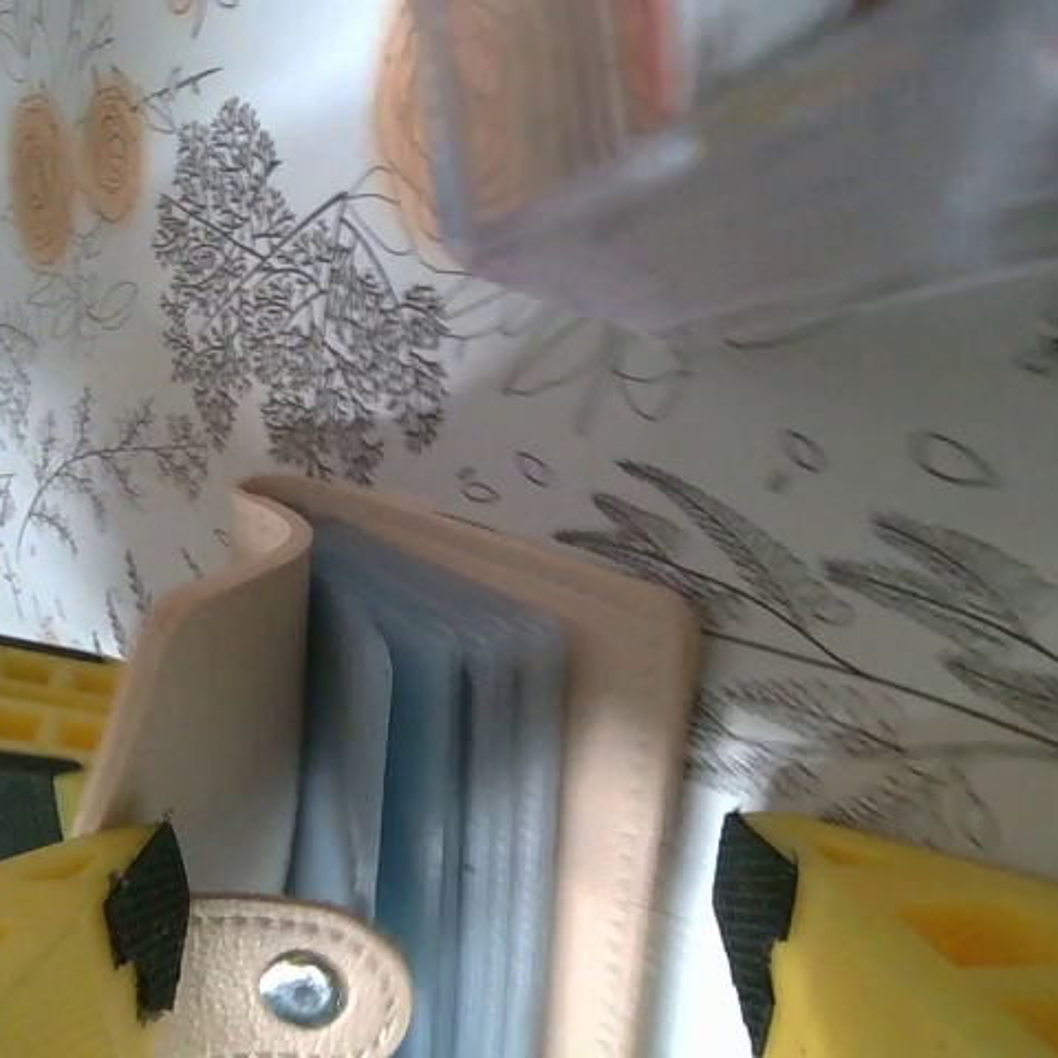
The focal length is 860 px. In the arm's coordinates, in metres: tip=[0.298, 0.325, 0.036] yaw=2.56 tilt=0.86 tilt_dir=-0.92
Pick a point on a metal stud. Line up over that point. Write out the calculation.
Metal stud: at (300, 990)
Spot straight below the gripper: (574, 792)
Gap right in the image ≈ -0.014 m
Gap up in the image ≈ -0.017 m
Image right, in the arm's axes = (cos(yaw), sin(yaw)) = (cos(2.56), sin(2.56)) = (-0.836, 0.549)
Image up, in the arm's axes = (-sin(yaw), cos(yaw)) = (-0.549, -0.836)
Move = gap right × image right + gap up × image up = -0.014 × (-0.836, 0.549) + (-0.017) × (-0.549, -0.836) = (0.021, 0.007) m
Target = tip + move = (0.298, 0.325) + (0.021, 0.007) = (0.319, 0.332) m
Distance to move = √(0.021² + 0.007²) = 0.022 m
Lined up before moving (within 0.02 m)? 0.022 ≥ 0.02, so no
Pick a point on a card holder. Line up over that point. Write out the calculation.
Card holder: at (203, 739)
Spot straight below the gripper: (574, 792)
Gap right in the image ≈ -0.027 m
Gap up in the image ≈ 0.010 m
Image right, in the arm's axes = (cos(yaw), sin(yaw)) = (cos(2.56), sin(2.56)) = (-0.836, 0.549)
Image up, in the arm's axes = (-sin(yaw), cos(yaw)) = (-0.549, -0.836)
Move = gap right × image right + gap up × image up = -0.027 × (-0.836, 0.549) + 0.010 × (-0.549, -0.836) = (0.017, -0.023) m
Target = tip + move = (0.298, 0.325) + (0.017, -0.023) = (0.315, 0.302) m
Distance to move = √(0.017² + (-0.023)²) = 0.029 m
Lined up before moving (within 0.02 m)? 0.029 ≥ 0.02, so no
